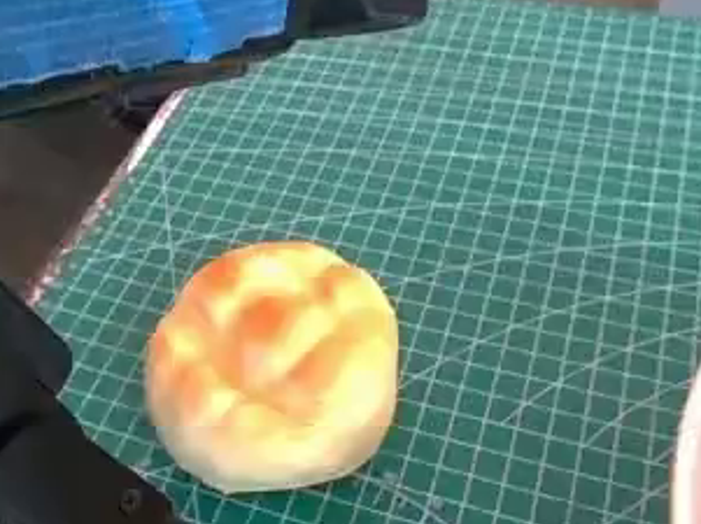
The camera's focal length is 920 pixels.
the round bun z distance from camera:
0.257 m.
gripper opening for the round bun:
0.075 m.
